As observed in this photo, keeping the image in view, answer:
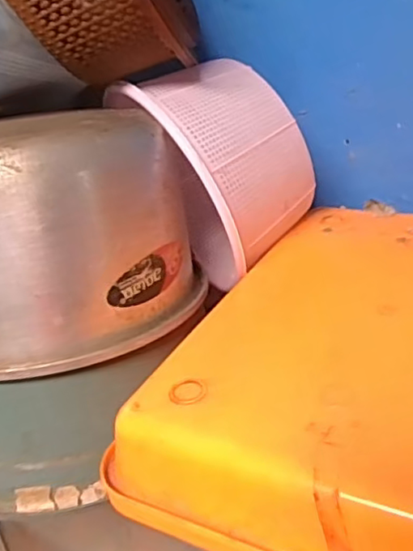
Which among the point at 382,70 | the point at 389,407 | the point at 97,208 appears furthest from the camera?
the point at 382,70

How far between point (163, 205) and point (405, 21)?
25.3cm

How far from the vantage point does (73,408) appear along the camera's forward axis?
405 mm

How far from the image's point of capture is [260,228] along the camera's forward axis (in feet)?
1.57

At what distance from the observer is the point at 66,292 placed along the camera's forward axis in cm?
38.8

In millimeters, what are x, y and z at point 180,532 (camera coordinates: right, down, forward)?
(-14, 143, 341)

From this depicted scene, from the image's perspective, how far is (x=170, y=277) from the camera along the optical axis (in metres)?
0.44

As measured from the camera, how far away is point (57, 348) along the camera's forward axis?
1.281ft

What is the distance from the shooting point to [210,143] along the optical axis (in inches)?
17.44

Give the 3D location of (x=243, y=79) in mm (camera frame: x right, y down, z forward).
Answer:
(31, -162, 480)

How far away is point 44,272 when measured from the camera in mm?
381

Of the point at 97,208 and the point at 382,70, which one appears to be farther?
the point at 382,70

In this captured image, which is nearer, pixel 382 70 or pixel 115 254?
pixel 115 254

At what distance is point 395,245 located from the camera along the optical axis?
48.2cm

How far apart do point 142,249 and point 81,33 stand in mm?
156

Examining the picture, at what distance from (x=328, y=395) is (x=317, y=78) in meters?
0.32

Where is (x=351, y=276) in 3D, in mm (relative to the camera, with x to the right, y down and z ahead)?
(112, 0, 458)

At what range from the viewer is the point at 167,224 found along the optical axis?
0.44 meters

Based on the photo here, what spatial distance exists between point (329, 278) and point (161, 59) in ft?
0.69

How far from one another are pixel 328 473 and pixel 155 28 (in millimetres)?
305

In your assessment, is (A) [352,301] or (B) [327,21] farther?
(B) [327,21]

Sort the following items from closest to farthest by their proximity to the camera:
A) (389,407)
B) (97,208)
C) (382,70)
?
(389,407), (97,208), (382,70)

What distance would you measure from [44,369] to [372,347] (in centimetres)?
21.0
